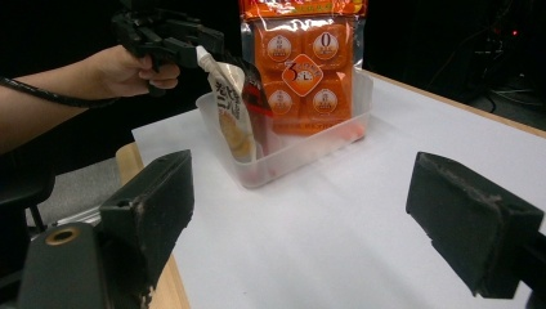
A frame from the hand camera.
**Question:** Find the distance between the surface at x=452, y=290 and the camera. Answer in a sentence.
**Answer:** Along the camera's viewing axis, the surface at x=452, y=290 is 9.6 inches out.

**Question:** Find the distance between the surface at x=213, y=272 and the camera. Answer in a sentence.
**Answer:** Along the camera's viewing axis, the surface at x=213, y=272 is 11.2 inches out.

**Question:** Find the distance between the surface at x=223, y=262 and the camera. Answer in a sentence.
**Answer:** Along the camera's viewing axis, the surface at x=223, y=262 is 11.5 inches out.

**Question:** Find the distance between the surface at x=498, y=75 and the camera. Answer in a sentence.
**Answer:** Along the camera's viewing axis, the surface at x=498, y=75 is 65.7 inches out.

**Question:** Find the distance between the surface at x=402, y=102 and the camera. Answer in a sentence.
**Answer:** Along the camera's viewing axis, the surface at x=402, y=102 is 20.1 inches out.

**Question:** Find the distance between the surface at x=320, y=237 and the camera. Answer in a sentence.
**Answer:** Along the camera's viewing axis, the surface at x=320, y=237 is 11.9 inches out.

